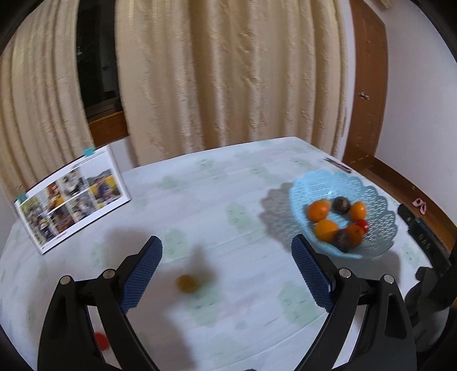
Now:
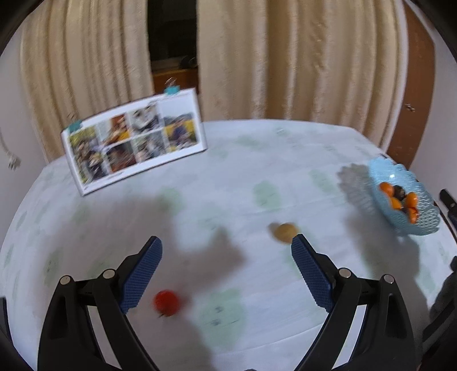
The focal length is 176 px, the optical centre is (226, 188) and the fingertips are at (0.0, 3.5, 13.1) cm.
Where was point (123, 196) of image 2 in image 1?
[69, 253]
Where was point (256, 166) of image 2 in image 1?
[171, 212]
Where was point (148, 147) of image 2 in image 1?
[80, 207]
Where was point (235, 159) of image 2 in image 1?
[153, 207]
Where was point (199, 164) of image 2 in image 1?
[123, 217]
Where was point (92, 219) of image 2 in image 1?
[50, 275]
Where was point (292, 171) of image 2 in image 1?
[206, 211]
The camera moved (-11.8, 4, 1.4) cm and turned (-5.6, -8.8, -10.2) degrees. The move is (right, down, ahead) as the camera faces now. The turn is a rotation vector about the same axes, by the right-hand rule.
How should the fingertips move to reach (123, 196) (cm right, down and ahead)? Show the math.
Same point in image 1: (69, 253)
Lens distortion: too large to triangulate
Depth by eye ≈ 27.6 cm
Right of the camera ≈ -18.4 cm
Down from the camera ≈ 1.5 cm
Offset = (right, down, depth) - fingertips = (-18.4, 1.5, 27.6) - (0.0, 3.5, 13.1) = (-18.4, -2.0, 14.5) cm
Between the fingers? no
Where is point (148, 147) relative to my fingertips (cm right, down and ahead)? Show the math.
Same point in image 1: (80, 207)
Lens distortion: too large to triangulate
Depth by eye ≈ 31.9 cm
Right of the camera ≈ -15.5 cm
Down from the camera ≈ -8.2 cm
Offset = (right, down, depth) - fingertips = (-15.5, -8.2, 31.9) - (0.0, 3.5, 13.1) = (-15.5, -11.7, 18.8) cm
Between the fingers? no
